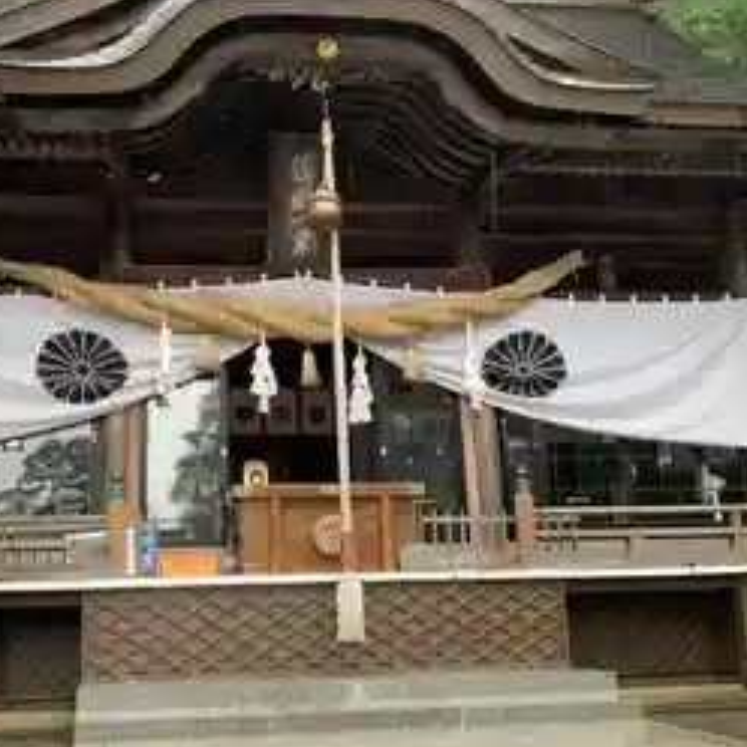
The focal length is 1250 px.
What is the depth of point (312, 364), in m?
10.320
